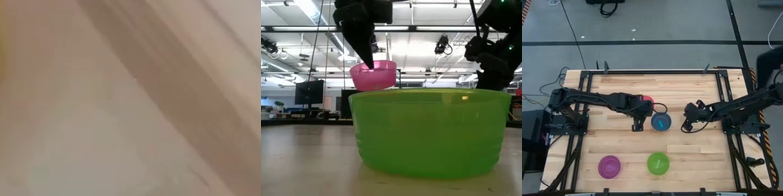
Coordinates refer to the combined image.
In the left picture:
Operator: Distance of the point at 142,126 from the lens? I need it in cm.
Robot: About 18.7 cm from the camera.
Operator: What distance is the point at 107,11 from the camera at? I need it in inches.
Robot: Depth: 8.3 in.
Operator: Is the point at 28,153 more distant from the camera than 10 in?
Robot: No.
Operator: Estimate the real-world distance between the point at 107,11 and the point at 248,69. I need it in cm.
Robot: approx 6.9 cm
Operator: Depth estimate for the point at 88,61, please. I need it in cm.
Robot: Looks like 19.9 cm.
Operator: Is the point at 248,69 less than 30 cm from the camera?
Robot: Yes.
